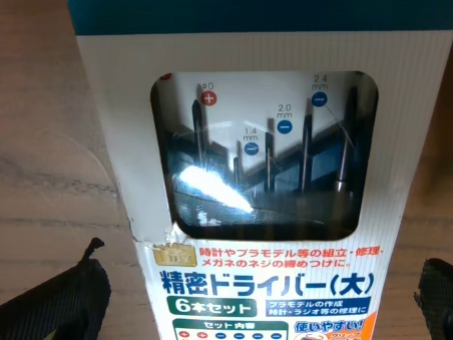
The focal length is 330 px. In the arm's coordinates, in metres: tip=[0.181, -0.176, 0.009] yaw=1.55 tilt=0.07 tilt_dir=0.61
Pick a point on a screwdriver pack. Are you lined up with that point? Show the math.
Screwdriver pack: pixel (265, 87)
Going straight down, the gripper lands at: (259, 282)
Offset right in the image ~ 0.002 m
Offset up in the image ~ 0.055 m
Image right, in the arm's axes = (cos(yaw), sin(yaw)) = (cos(1.55), sin(1.55)) = (0.021, 1.000)
Image up, in the arm's axes = (-sin(yaw), cos(yaw)) = (-1.000, 0.021)
Move = offset right * image right + offset up * image up = 0.002 * (0.021, 1.000) + 0.055 * (-1.000, 0.021) = (-0.055, 0.003) m
New position = tip + move = (0.181, -0.176) + (-0.055, 0.003) = (0.126, -0.173) m
Distance to move = sqrt((-0.055)**2 + 0.003**2) = 0.055 m
Lined up (within 0.02 m)? 0.055 >= 0.02, so no
